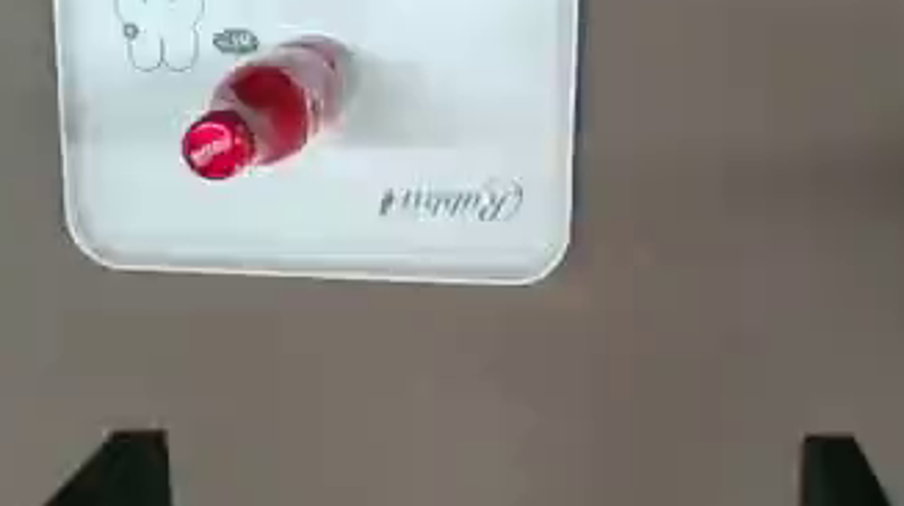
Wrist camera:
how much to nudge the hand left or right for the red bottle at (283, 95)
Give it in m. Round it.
left by 0.13 meters
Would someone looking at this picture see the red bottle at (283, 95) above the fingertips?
yes
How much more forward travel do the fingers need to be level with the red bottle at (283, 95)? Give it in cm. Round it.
36 centimeters
